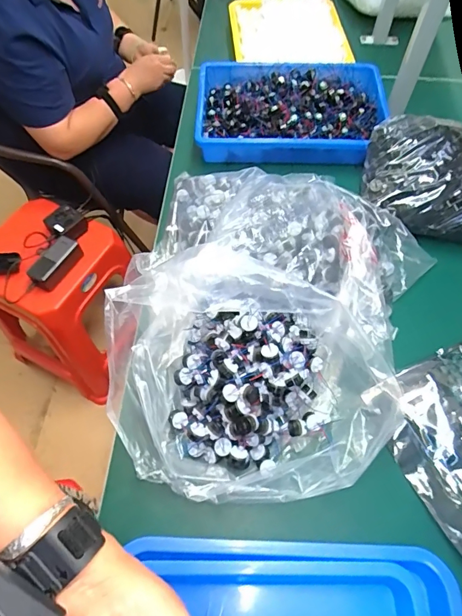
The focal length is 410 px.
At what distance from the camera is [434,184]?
25.64 inches

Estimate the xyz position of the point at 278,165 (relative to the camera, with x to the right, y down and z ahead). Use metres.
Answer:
(0.093, -0.282, 0.813)

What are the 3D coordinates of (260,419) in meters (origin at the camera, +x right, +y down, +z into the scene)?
(0.036, 0.138, 0.509)

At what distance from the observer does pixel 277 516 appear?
52.6 cm

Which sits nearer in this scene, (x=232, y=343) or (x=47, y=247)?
(x=232, y=343)

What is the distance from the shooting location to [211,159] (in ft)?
2.63

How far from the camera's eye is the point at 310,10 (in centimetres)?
111.0

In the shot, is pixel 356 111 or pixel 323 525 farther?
pixel 356 111

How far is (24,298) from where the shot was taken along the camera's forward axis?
0.95 meters

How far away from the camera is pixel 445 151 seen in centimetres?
66.8

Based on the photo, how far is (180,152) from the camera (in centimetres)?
83.5

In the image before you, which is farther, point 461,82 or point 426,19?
point 461,82

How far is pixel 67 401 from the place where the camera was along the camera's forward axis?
132.8 cm

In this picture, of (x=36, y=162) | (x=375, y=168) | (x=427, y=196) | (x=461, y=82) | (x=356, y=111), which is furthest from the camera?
(x=36, y=162)

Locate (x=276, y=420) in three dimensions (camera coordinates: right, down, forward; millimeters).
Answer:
(59, 146, 536)

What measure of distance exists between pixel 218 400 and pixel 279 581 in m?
0.21

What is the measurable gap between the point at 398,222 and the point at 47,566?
628 mm

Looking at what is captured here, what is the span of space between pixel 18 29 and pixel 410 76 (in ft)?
2.55

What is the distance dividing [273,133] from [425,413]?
561mm

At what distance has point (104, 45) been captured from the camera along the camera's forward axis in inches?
42.64

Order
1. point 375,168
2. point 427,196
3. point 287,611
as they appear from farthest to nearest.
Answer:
point 375,168 → point 427,196 → point 287,611

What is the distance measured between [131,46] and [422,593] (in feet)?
4.55

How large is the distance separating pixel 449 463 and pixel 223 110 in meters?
0.76
